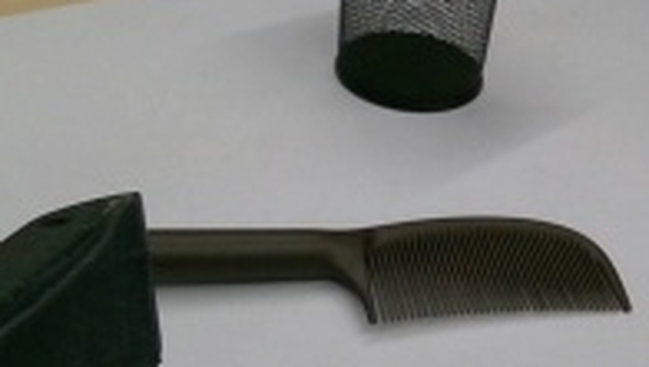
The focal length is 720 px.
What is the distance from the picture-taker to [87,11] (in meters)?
0.452

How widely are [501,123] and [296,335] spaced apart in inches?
7.05

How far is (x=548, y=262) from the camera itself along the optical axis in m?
0.280

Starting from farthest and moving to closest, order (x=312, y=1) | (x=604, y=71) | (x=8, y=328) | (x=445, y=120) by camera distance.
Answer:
(x=312, y=1) > (x=604, y=71) > (x=445, y=120) > (x=8, y=328)

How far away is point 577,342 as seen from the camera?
25.3 centimetres

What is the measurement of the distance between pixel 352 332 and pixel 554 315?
3.05 inches

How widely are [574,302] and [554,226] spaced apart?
1.64 inches

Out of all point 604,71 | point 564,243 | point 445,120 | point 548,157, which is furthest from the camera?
point 604,71

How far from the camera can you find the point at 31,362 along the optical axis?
0.071 meters

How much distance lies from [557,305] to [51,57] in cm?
28.8

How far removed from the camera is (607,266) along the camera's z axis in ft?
0.926

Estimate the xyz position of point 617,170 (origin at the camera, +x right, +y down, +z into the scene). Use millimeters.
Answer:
(147, -7, 344)

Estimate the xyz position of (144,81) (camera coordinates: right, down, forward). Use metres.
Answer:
(-0.089, -0.052, 0.390)

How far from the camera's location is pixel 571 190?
32.8 centimetres

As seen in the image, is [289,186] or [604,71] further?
[604,71]

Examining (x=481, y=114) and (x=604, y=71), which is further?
(x=604, y=71)

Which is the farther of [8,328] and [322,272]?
[322,272]

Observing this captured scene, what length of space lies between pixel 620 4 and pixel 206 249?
398mm

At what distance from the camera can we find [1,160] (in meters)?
0.329

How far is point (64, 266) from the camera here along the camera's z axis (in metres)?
0.079

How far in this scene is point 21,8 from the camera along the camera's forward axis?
0.492 m

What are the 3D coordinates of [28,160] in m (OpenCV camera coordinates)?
(-0.122, -0.009, 0.330)
